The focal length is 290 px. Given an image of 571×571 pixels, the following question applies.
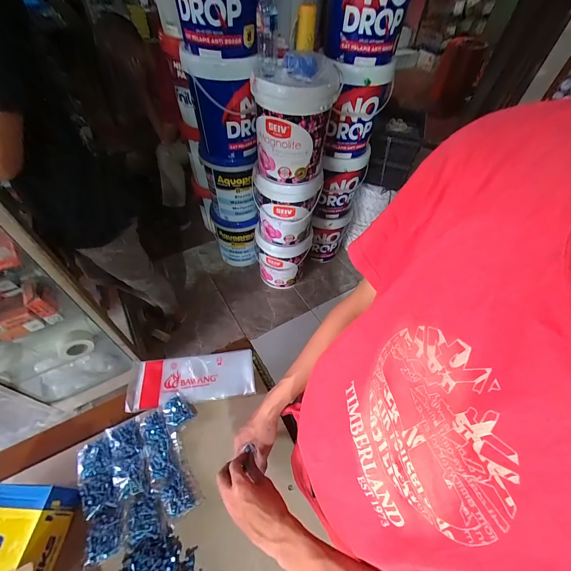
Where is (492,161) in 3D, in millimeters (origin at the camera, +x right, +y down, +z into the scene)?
(154, -92, 216)

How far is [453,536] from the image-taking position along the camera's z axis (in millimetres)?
206

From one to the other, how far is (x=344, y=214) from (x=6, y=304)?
1.48 metres

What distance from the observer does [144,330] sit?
152.1 cm

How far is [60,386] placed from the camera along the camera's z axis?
3.763ft

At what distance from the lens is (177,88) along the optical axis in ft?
4.53

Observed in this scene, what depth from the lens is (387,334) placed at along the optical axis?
0.908ft

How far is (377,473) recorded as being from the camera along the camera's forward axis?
28.0 cm

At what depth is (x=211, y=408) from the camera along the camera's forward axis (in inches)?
24.80

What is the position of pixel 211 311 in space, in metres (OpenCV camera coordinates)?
(-0.419, 0.146, 1.650)

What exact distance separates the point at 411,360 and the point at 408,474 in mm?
97

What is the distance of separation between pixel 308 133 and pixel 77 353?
1.14 m

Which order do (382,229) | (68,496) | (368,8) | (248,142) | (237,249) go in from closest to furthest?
(382,229)
(68,496)
(368,8)
(248,142)
(237,249)

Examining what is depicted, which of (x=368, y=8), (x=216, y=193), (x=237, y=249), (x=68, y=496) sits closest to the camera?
(x=68, y=496)

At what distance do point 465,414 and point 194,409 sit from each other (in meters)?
0.56

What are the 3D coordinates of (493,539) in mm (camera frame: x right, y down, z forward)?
(127, 155, 177)

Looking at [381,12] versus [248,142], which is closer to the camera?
[381,12]

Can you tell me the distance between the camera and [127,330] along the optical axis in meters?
1.39

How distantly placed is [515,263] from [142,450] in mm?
661

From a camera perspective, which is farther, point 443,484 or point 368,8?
point 368,8

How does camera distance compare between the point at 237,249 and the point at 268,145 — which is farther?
the point at 237,249

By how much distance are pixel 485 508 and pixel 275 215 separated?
125.0 centimetres

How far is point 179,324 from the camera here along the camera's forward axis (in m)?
1.55
